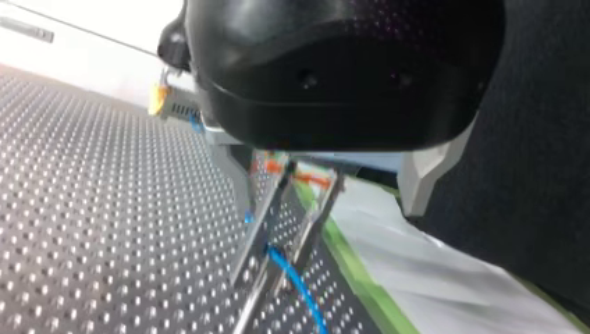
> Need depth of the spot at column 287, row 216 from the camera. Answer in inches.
The depth is 22.3 inches.
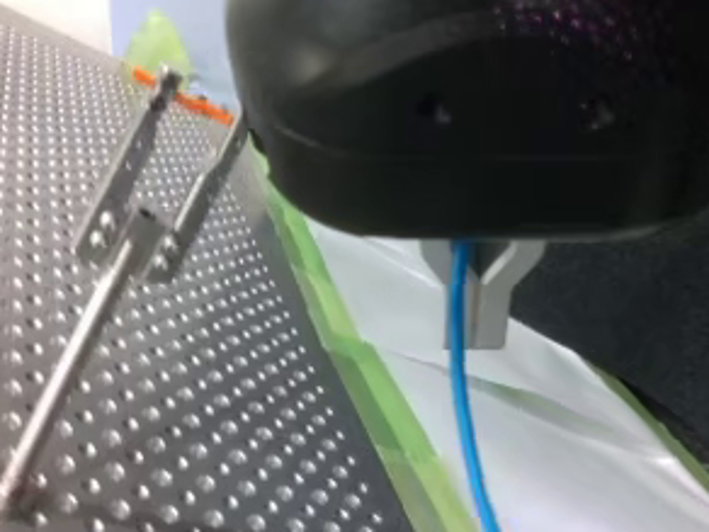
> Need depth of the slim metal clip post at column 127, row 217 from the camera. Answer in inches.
The depth is 9.2 inches.
